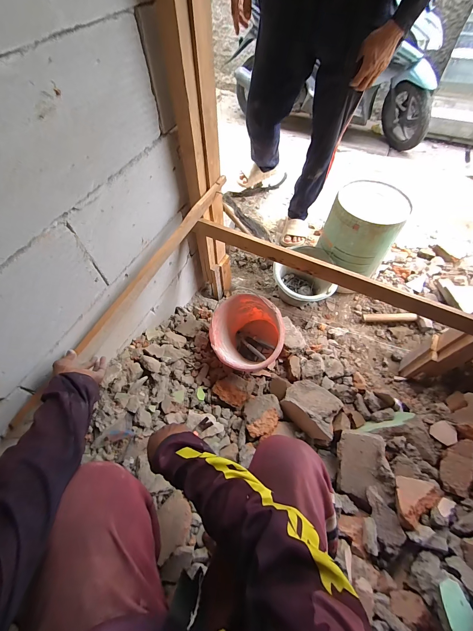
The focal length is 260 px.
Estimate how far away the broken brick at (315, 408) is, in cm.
80.1
